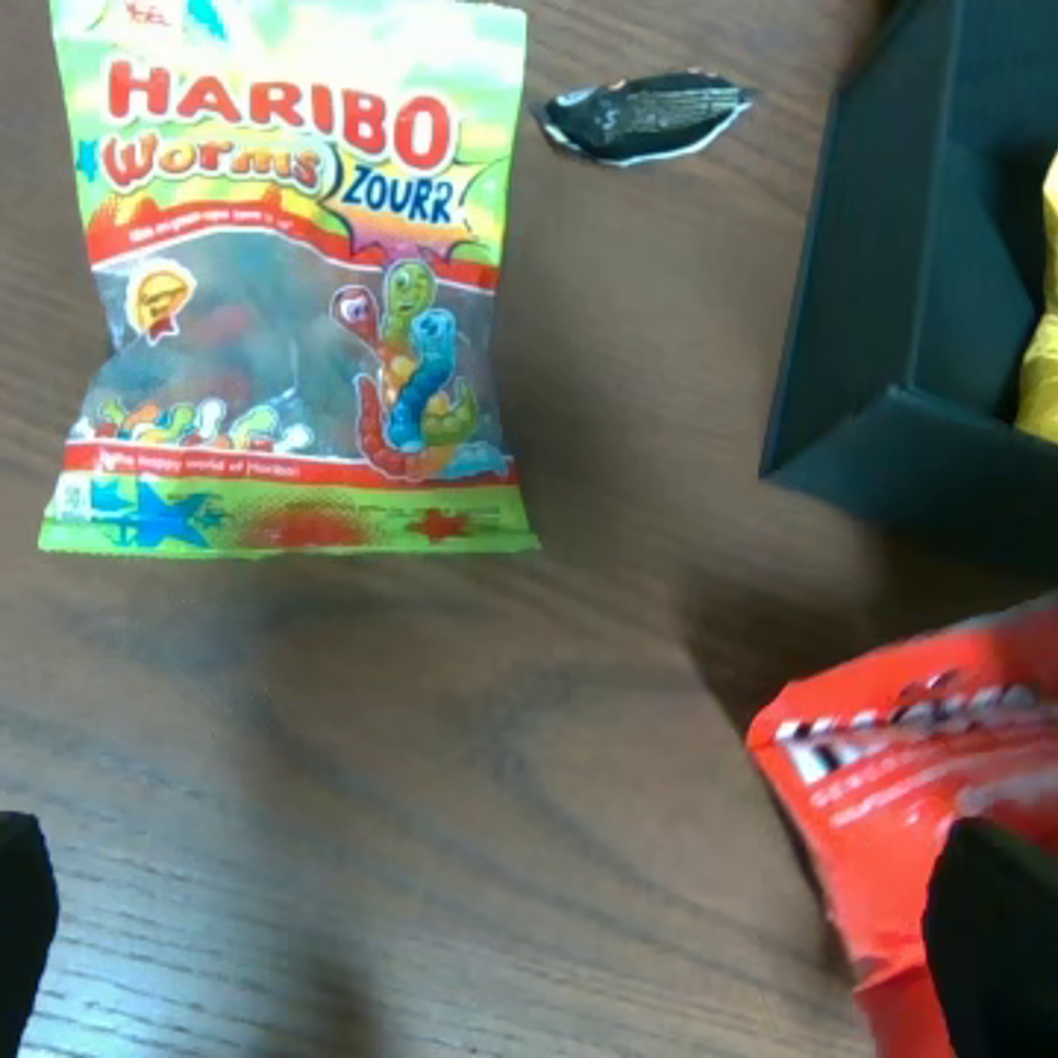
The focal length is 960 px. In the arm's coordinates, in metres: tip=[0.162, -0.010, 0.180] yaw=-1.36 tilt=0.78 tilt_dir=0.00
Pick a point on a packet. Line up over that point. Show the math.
Packet: pixel (289, 133)
Where the gripper would land: (339, 839)
Error right in the image ≈ -0.029 m
Error up in the image ≈ 0.202 m
Image right, in the arm's axes = (cos(yaw), sin(yaw)) = (cos(-1.36), sin(-1.36)) = (0.209, -0.978)
Image up, in the arm's axes = (-sin(yaw), cos(yaw)) = (0.978, 0.209)
Move = error right × image right + error up × image up = -0.029 × (0.209, -0.978) + 0.202 × (0.978, 0.209) = (0.191, 0.071) m
Goal = tip + move = (0.162, -0.010) + (0.191, 0.071) = (0.353, 0.061) m
Distance to move = √(0.191² + 0.071²) = 0.204 m
Lined up before the move (within 0.02 m)? 0.204 ≥ 0.02, so no
